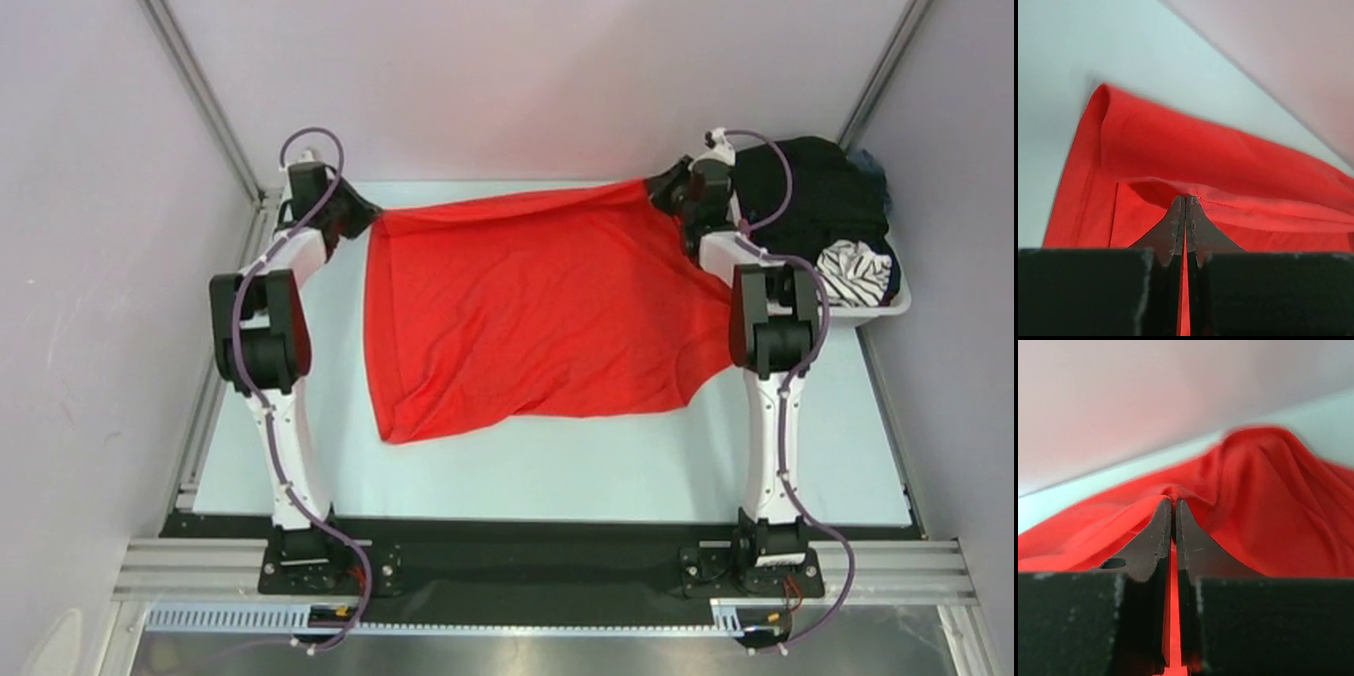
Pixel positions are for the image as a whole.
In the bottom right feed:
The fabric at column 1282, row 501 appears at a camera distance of 242mm.
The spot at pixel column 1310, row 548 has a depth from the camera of 225mm.
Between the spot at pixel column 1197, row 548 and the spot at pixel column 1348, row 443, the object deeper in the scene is the spot at pixel column 1348, row 443.
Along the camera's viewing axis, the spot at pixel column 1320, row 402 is 247mm out.
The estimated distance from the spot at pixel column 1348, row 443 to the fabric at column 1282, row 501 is 71mm.
